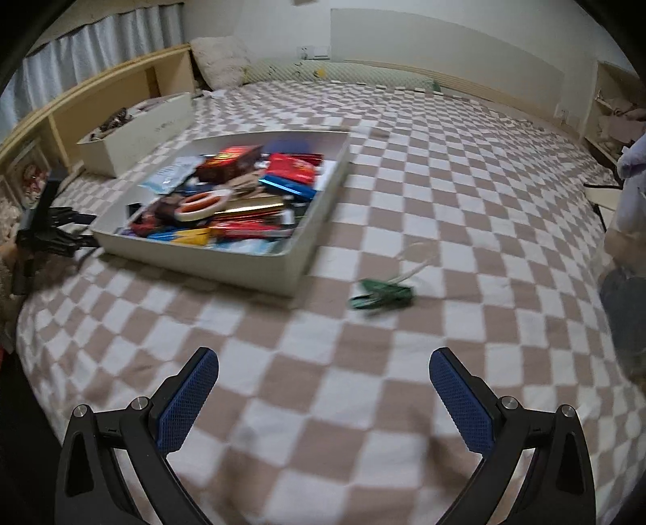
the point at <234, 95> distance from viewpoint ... 746 mm
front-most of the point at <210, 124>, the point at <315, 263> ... The point at <315, 263>
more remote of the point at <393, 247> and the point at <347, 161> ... The point at <347, 161>
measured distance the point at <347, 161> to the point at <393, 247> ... 168 mm
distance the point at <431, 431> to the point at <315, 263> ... 167 mm
